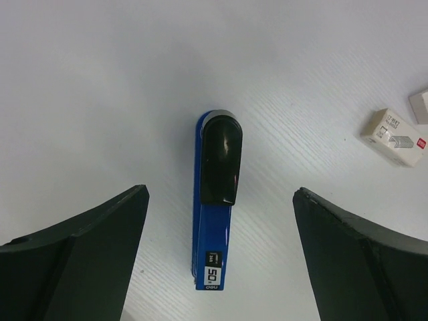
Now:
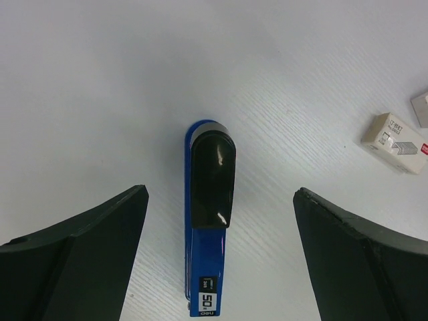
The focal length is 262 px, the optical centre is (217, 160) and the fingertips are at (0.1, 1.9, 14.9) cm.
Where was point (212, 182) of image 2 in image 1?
[220, 161]
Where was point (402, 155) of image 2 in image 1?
[398, 148]
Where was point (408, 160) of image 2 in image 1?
[405, 153]
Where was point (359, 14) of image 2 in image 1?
[360, 16]
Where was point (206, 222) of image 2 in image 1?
[213, 199]
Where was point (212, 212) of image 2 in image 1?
[219, 191]
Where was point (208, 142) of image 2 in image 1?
[217, 126]
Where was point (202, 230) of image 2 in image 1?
[210, 206]
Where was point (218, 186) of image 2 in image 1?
[225, 166]
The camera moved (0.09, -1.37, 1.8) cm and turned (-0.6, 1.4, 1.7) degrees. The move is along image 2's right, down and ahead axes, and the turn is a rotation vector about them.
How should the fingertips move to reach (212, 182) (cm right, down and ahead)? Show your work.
In image 1: (220, 161)
Lens distortion: small
With the camera's turn undone = (220, 161) rotated by (0.6, -1.4, -1.7) degrees = (214, 158)
Disparity in y = 158 - 182 = -24 px
Pixels from centre = 158 - 160 = -2 px
Depth = (focal length · move down - pixels from centre · move ahead) / disparity = (262 · (-1.37) - (-2) · 1.8) / (-24) = (-358.94 - (-3.6)) / (-24) = -355.34 / (-24) = 14.8 cm
Right of the camera = (x - centre x) · depth / focal length = (212 - 217) · 14.8 / 262 = -0.3 cm
Down from the camera = (y - centre y) · depth / focal length = (182 - 160) · 14.8 / 262 = 1.2 cm
Offset = (right, down, depth) - fingertips = (-0.3, 1.2, 14.8) - (0.1, 1.9, 14.9) = (-0.4, -0.7, -0.1) cm
Between the fingers? yes
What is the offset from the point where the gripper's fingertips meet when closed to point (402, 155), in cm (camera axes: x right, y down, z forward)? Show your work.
In image 1: (398, 148)
Lens distortion: small
With the camera's turn undone = (398, 148) rotated by (0.6, -1.4, -1.7) degrees = (388, 140)
Disparity in y = 140 - 155 = -15 px
Pixels from centre = 140 - 160 = -20 px
Depth = (focal length · move down - pixels from centre · move ahead) / disparity = (262 · (-1.37) - (-20) · 1.8) / (-15) = (-358.94 - (-36)) / (-15) = -322.94 / (-15) = 21.5 cm
Right of the camera ≈ 15.4 cm
Down from the camera ≈ -0.5 cm
Offset = (right, down, depth) - fingertips = (15.4, -0.5, 21.5) - (0.1, 1.9, 14.9) = (15.3, -2.4, 6.6) cm
Between the fingers? no
